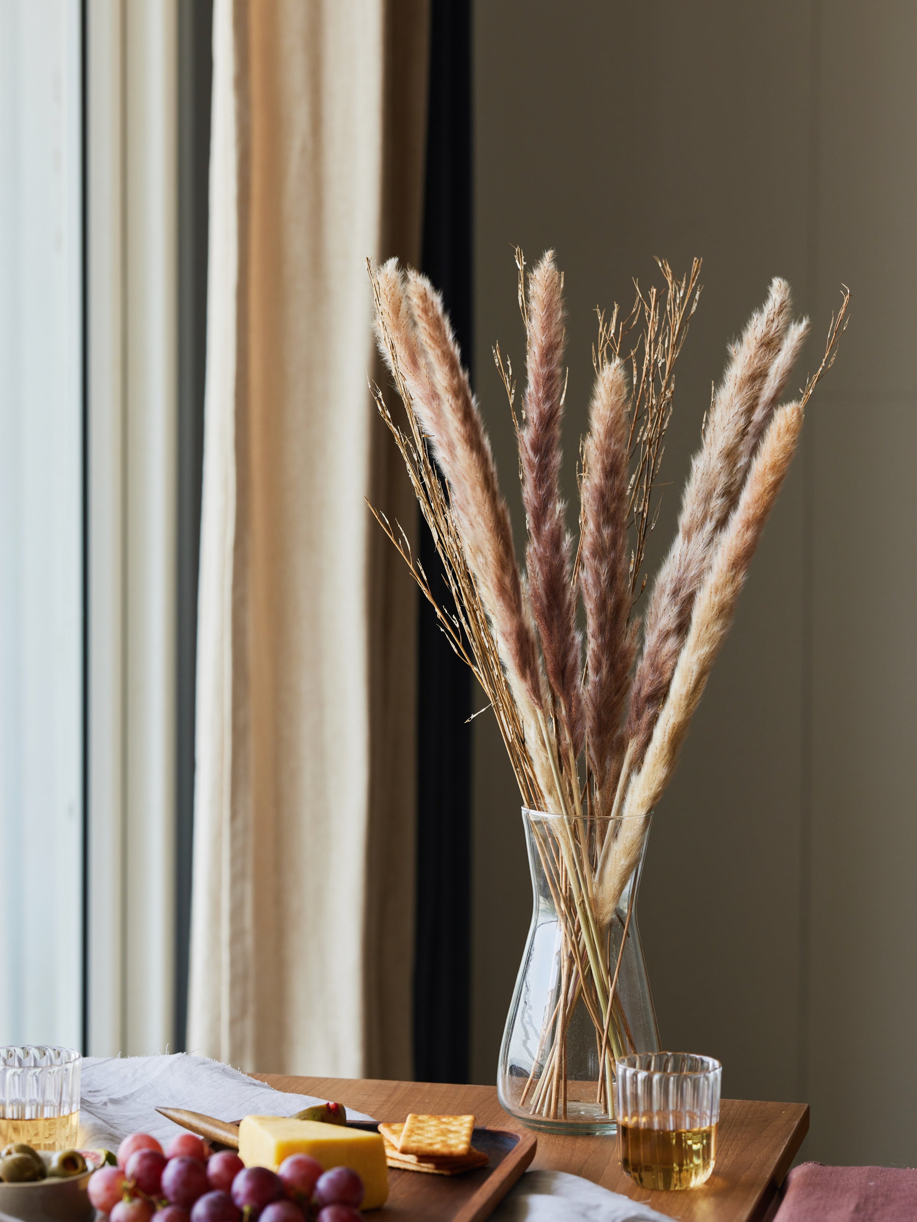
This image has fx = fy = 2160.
The dried foxtail grass bunch at (528,617) — how long is it? Round it.
=> 2 feet end to end.
Please check if the clear glass vase at (577,975)'s width goes beyond 0.4 feet. True or false?
=> false
